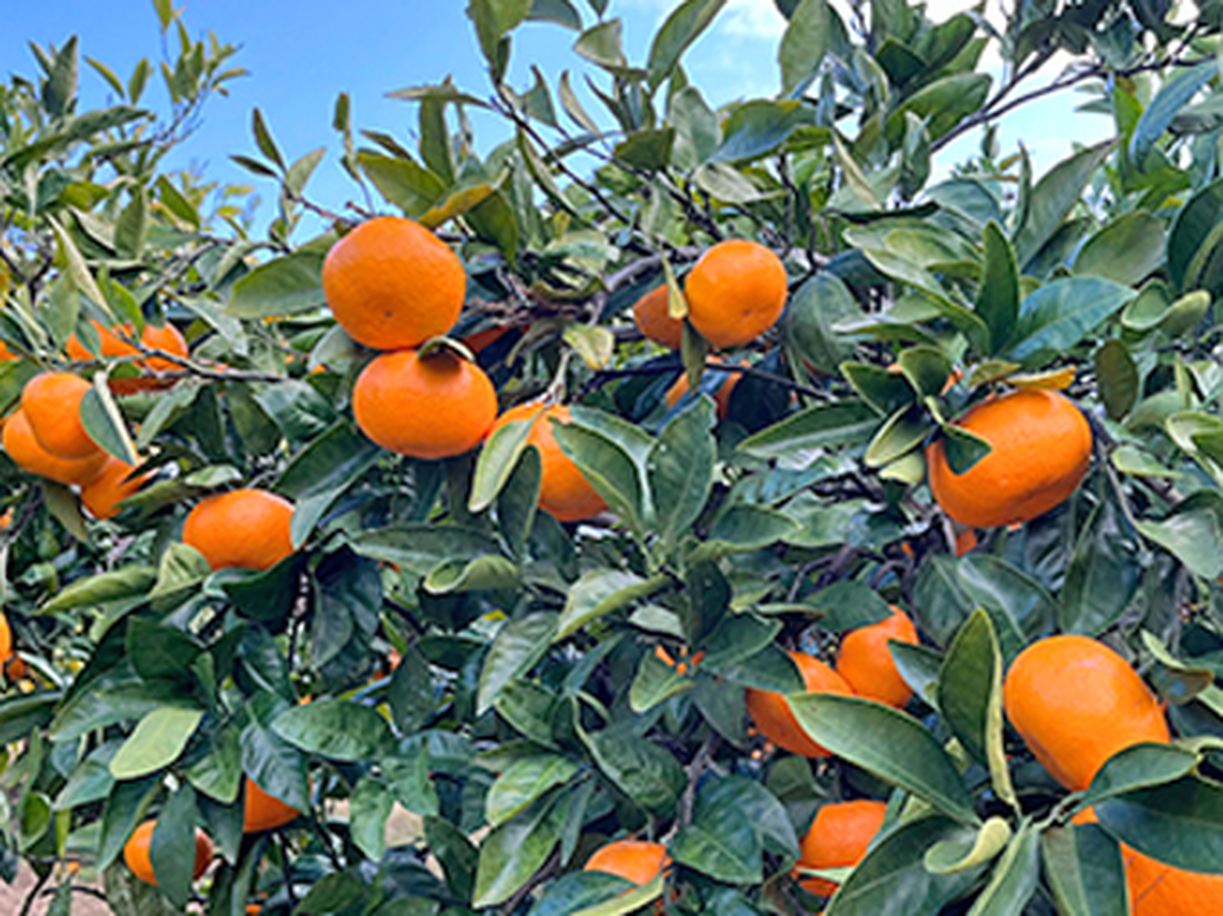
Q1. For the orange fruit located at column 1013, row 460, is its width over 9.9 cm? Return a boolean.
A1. False

